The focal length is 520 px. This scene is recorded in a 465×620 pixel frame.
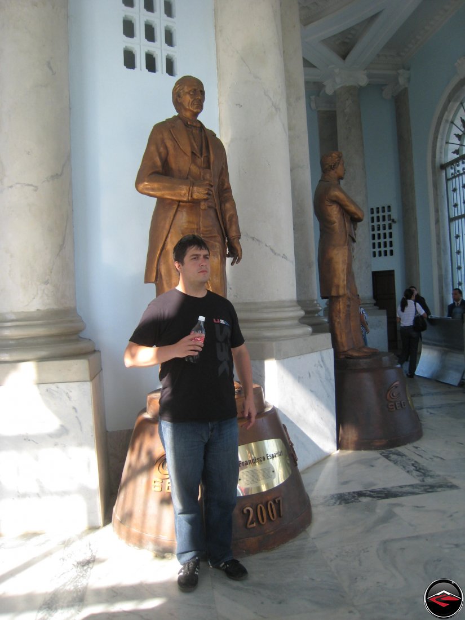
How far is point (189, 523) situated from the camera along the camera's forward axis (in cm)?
249

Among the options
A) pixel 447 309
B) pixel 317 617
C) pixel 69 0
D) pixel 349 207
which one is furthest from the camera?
pixel 447 309

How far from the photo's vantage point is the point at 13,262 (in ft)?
11.2

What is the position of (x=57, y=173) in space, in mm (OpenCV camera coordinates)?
(-1184, -926, 3553)

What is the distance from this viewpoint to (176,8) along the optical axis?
4.49 m

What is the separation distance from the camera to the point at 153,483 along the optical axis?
2.91m

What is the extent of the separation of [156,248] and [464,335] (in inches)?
223

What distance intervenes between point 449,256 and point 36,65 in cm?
1143

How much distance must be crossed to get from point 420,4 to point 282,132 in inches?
356

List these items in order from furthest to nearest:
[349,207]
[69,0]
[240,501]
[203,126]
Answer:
[349,207], [69,0], [203,126], [240,501]

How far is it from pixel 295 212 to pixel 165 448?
3.77 metres

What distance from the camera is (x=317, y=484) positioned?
12.6 ft

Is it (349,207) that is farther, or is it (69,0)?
(349,207)

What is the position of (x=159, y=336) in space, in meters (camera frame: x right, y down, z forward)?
(-0.34, 0.12, 2.43)

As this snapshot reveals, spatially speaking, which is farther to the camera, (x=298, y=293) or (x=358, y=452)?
(x=298, y=293)

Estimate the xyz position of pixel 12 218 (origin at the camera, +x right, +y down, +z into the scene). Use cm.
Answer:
(-143, -59, 340)

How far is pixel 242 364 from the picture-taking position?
107 inches

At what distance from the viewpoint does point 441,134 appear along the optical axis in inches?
487

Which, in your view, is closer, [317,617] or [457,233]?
[317,617]

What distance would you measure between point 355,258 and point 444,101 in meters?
4.20

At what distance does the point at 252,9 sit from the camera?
440 cm

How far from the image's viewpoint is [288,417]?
413 cm

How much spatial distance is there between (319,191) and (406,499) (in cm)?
295
